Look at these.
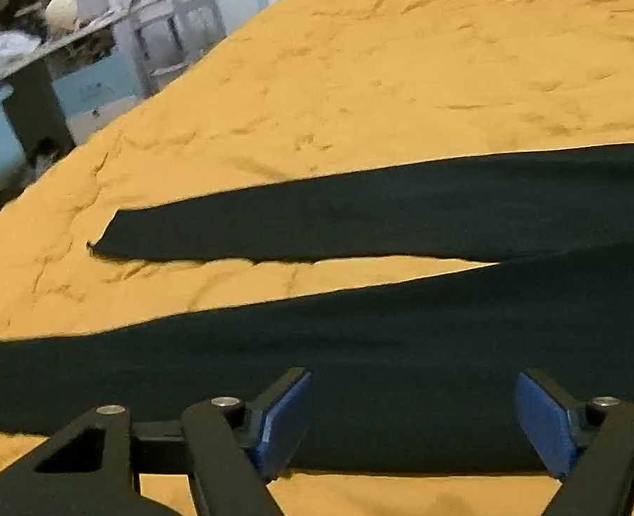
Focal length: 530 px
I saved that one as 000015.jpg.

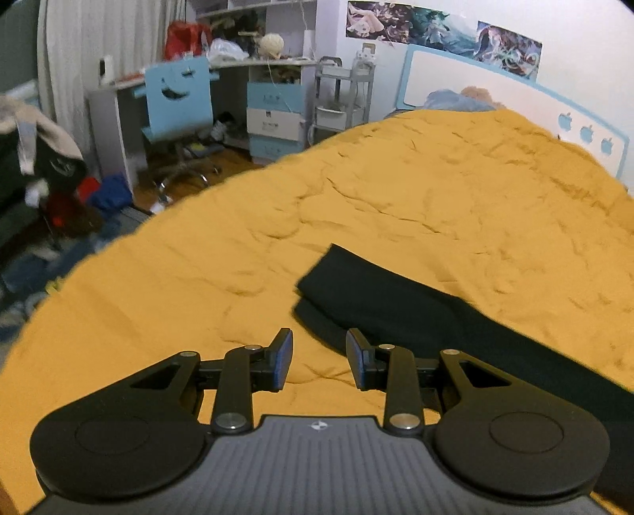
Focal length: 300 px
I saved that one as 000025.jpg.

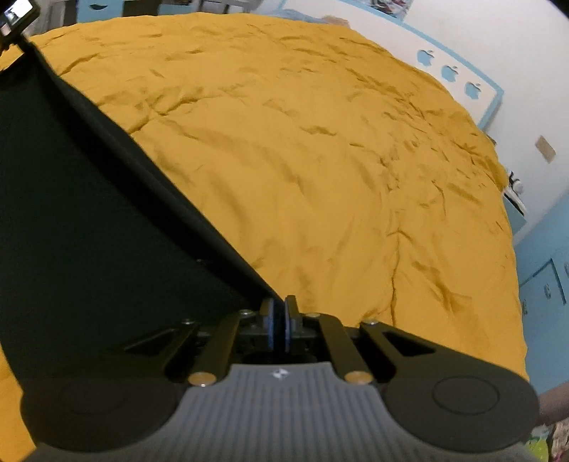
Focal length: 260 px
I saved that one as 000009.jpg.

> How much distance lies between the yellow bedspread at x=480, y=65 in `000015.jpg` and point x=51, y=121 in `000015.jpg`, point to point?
The Euclidean distance from the yellow bedspread at x=480, y=65 in `000015.jpg` to point x=51, y=121 in `000015.jpg` measures 203.2 cm.
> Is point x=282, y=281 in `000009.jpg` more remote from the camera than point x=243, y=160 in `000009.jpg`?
no
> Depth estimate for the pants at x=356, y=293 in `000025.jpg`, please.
The pants at x=356, y=293 in `000025.jpg` appears at a camera distance of 36.9 cm.
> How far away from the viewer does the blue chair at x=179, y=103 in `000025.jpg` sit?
The blue chair at x=179, y=103 in `000025.jpg` sits 120.0 cm from the camera.
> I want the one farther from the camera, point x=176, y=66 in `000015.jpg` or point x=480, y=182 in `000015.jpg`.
Measured from the camera, the farther of point x=176, y=66 in `000015.jpg` and point x=480, y=182 in `000015.jpg` is point x=176, y=66 in `000015.jpg`.
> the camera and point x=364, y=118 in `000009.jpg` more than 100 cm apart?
no
